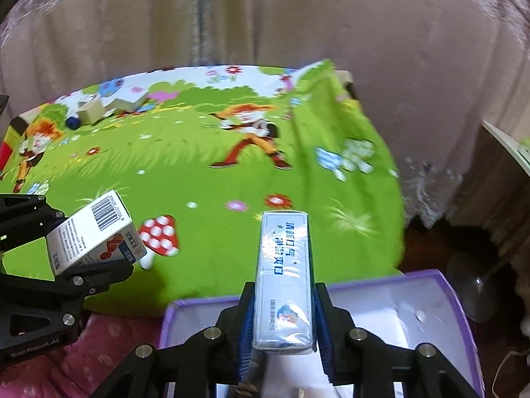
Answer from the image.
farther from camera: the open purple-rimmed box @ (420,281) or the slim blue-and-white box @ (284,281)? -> open purple-rimmed box
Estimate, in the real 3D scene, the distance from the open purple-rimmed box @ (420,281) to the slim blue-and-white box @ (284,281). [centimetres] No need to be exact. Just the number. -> 22
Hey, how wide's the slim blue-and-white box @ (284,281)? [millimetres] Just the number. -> 26
